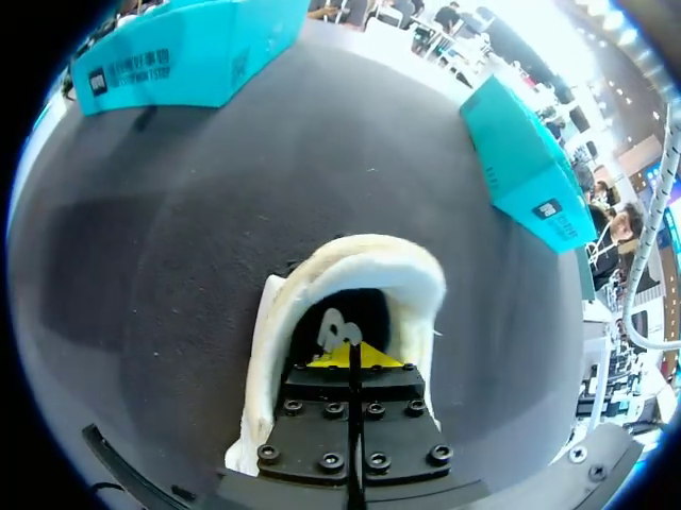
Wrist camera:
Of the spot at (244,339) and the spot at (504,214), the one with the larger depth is the spot at (504,214).
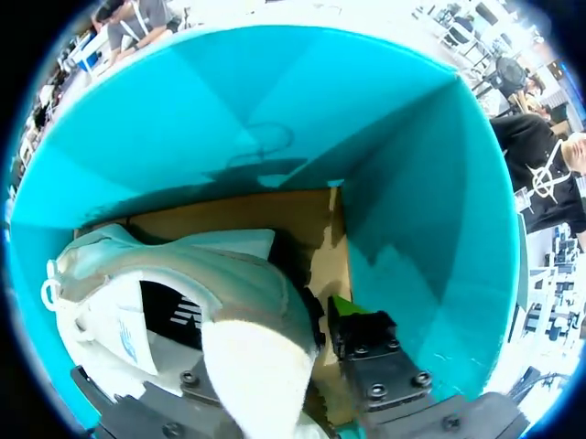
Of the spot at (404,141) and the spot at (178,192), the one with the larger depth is the spot at (178,192).
